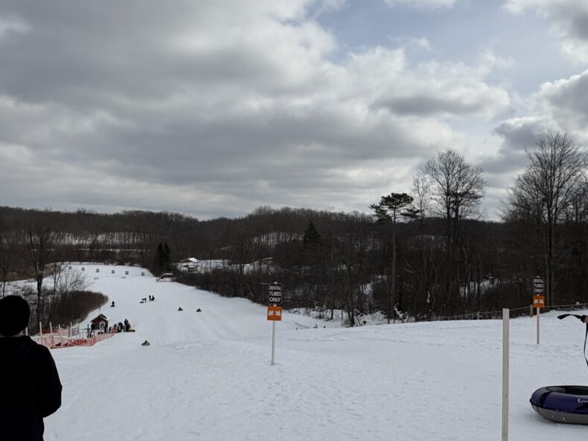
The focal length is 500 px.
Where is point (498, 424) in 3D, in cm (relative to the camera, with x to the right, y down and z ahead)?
(315, 314, 770)

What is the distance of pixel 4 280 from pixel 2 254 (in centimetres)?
272

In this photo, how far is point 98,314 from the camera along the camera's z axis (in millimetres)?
60396

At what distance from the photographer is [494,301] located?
56.1 meters

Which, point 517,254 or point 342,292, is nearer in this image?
point 517,254

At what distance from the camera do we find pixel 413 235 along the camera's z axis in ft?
179

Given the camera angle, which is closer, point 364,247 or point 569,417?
point 569,417

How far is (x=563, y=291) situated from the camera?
50.6m

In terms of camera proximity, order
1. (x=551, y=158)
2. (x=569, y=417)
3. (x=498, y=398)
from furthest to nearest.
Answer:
(x=551, y=158), (x=498, y=398), (x=569, y=417)

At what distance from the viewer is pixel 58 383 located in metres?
3.53

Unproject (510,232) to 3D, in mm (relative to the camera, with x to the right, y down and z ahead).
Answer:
(20704, 1141, 47183)

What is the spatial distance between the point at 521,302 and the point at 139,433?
5207cm

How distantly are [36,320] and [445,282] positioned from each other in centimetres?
4418

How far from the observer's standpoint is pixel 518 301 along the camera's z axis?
52.6 m

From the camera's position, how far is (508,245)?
171 ft

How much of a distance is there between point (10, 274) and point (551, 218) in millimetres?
58844

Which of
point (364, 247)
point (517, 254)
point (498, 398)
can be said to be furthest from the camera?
point (364, 247)

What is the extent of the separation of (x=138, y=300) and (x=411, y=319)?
141 feet

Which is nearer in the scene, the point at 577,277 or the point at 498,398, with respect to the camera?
the point at 498,398

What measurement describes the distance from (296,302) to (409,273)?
24.5m

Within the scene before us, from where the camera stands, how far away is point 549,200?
38.5m

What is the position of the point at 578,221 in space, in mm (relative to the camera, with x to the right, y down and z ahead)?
(29422, 81, 50823)

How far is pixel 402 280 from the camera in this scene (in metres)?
59.1
